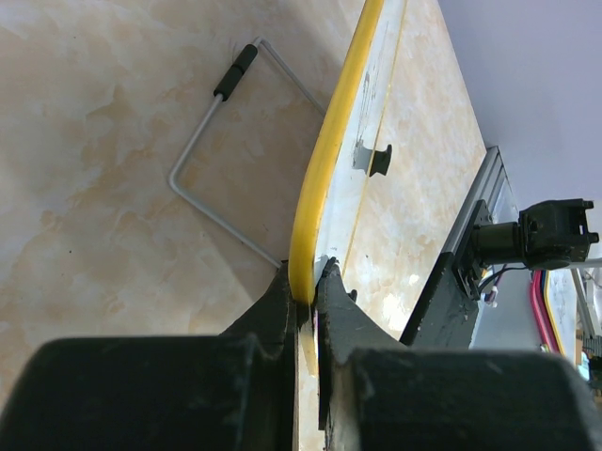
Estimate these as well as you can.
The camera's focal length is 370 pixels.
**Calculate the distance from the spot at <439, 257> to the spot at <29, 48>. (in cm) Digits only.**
47.6

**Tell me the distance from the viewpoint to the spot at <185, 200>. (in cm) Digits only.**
22.0

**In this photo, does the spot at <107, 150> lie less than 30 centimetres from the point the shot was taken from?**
yep

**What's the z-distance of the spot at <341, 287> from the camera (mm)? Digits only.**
122

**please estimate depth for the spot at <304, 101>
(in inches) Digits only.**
12.5

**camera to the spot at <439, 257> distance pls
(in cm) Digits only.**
50.5

